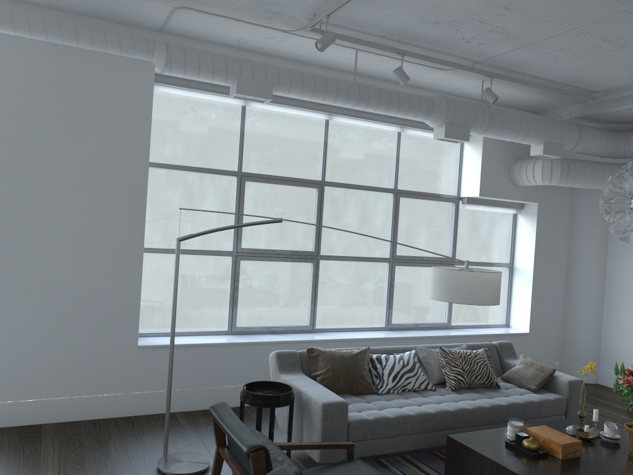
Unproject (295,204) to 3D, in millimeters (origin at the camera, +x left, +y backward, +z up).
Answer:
(885, -22753, 1373)

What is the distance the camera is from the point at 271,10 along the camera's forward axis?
3980 mm

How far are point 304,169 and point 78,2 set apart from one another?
19.0m

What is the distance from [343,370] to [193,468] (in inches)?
51.2

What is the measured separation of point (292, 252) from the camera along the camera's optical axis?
18.2 ft

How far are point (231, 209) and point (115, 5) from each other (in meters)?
16.2

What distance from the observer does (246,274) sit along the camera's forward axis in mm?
20521

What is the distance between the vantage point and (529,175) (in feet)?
20.2

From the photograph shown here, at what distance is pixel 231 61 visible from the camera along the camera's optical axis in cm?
415

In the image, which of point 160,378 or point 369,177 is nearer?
point 160,378

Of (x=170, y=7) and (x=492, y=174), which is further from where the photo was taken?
(x=492, y=174)

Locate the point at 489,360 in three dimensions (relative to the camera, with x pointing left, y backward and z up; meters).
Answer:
(-1.52, -4.84, -1.08)

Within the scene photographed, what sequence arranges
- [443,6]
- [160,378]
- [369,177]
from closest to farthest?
[443,6] → [160,378] → [369,177]

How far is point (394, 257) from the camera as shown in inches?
241

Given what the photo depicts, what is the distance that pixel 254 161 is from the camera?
2118 centimetres

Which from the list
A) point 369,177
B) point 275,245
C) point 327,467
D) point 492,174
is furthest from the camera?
point 369,177

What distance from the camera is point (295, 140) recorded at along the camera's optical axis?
22941 mm

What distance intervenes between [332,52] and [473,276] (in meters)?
2.54

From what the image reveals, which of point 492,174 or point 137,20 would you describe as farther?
point 492,174

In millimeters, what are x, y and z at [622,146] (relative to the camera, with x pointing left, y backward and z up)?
(-3400, -6098, 1014)

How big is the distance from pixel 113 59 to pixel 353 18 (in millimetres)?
1966

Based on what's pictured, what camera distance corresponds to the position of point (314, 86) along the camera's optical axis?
4.46m

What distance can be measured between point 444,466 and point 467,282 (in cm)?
154
